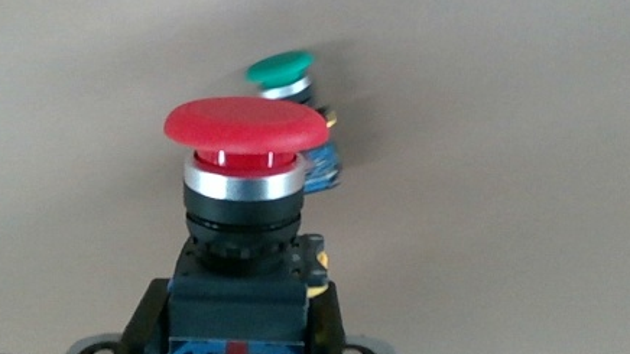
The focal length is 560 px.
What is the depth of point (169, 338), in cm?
13.9
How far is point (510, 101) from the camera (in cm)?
33.1
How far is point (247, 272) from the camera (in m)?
0.133
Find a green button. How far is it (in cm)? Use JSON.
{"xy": [282, 70], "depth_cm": 30.3}
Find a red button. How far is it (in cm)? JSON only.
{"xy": [246, 130], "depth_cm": 12.7}
